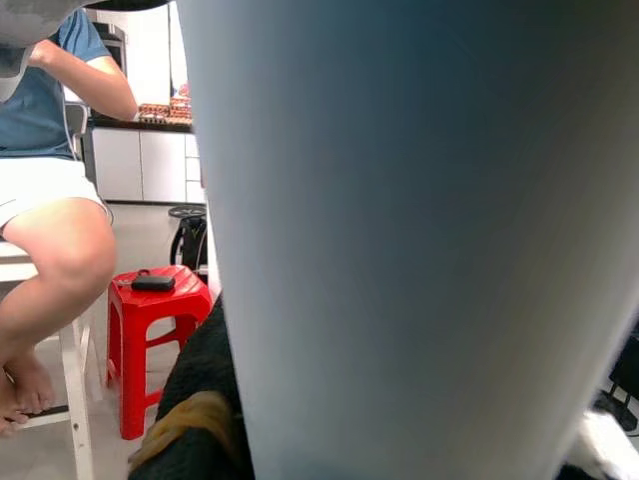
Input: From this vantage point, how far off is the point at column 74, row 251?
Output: 71.5cm.
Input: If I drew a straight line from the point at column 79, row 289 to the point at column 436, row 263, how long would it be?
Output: 82.2cm.
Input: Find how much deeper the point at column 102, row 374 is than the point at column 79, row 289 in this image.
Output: 27.4cm.
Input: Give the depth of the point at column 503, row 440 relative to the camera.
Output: 6.1cm.
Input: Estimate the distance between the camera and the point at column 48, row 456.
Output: 84.8cm.
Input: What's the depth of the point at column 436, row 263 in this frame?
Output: 4.7cm.
